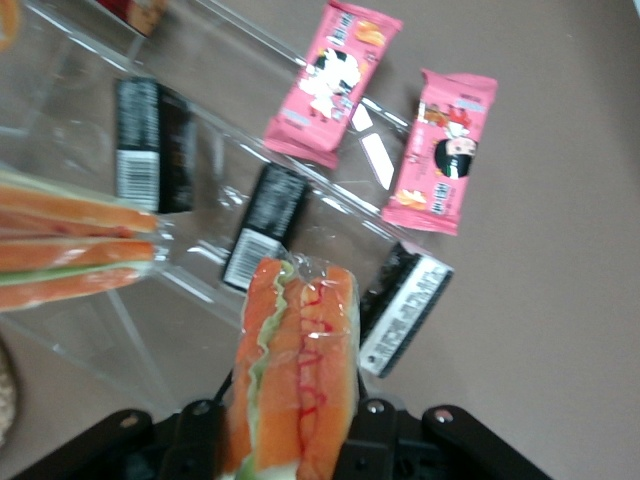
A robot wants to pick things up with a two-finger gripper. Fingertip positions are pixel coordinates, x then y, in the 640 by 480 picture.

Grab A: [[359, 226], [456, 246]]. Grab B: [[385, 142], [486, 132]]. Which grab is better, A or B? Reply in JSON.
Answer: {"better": "B", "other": "slips"}

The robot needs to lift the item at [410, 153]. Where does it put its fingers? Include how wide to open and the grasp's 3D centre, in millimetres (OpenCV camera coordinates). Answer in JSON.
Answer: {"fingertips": [[388, 141], [473, 164]], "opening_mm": 71, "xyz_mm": [86, -70, 308]}

